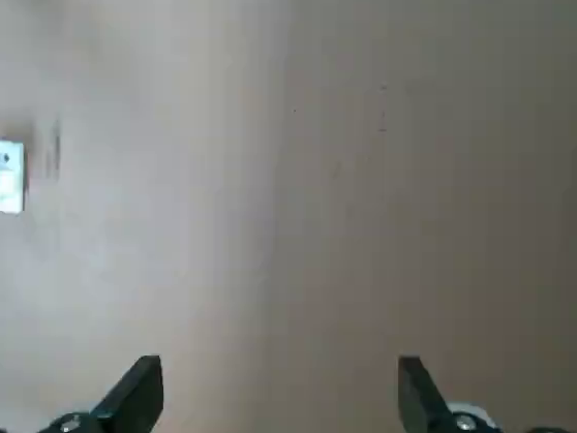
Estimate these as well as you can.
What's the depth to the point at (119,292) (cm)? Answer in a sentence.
The z-distance from the camera to the point at (119,292) is 60.0 cm.
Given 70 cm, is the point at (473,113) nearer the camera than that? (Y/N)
Y
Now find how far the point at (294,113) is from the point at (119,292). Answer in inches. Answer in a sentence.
The estimated distance from the point at (294,113) to the point at (119,292) is 14.4 in.
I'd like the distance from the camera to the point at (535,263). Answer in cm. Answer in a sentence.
The range from the camera to the point at (535,263) is 53.1 cm.
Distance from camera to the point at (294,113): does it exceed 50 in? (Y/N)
N
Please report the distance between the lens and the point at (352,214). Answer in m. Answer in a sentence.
Measured from the camera, the point at (352,214) is 0.549 m away.
